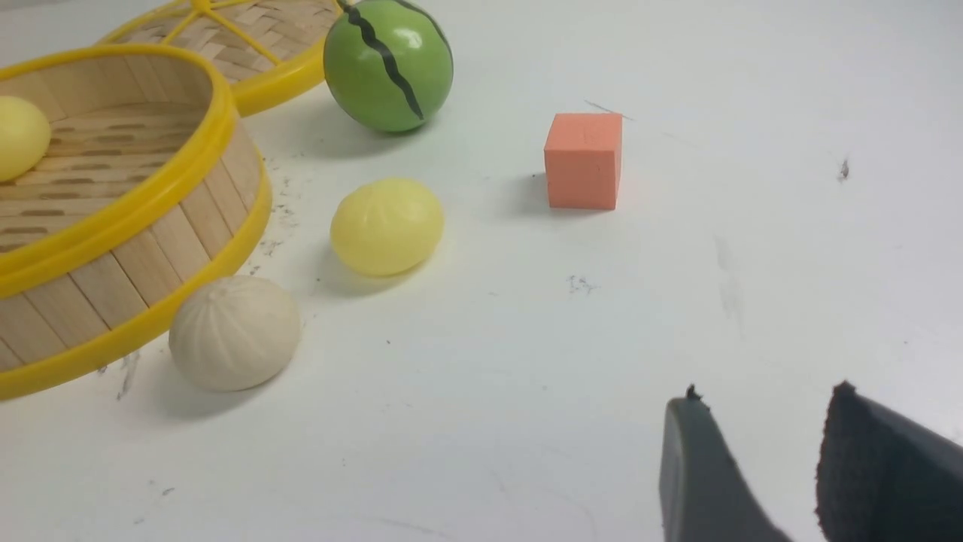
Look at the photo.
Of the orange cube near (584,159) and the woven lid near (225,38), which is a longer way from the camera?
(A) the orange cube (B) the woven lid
(B)
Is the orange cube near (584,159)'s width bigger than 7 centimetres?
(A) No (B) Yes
(A)
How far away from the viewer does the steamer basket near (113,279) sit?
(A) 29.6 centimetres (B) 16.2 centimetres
(A)
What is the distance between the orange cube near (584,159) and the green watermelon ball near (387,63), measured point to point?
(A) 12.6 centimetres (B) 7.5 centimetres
(A)
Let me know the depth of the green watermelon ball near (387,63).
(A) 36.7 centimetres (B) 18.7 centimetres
(A)
